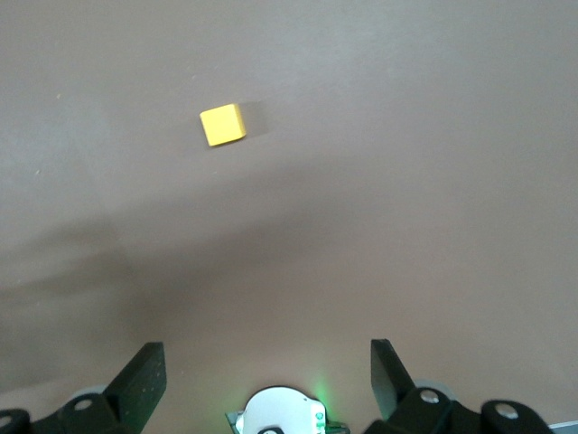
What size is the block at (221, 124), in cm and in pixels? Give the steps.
True span ~ 5.7 cm
Opposite edges: (204, 130), (242, 119)
Span in the image = sqrt((242 - 204)**2 + (130 - 119)**2) = 40 px
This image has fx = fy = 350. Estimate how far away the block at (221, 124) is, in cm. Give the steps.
Depth = focal length * true span / span in the image = 350 * 5.7 / 40 = 49.9 cm
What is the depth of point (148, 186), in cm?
58.7
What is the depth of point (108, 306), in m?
0.66
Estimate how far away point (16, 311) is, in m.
0.66
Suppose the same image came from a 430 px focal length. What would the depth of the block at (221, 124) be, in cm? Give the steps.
Depth = focal length * true span / span in the image = 430 * 5.7 / 40 = 61.3 cm
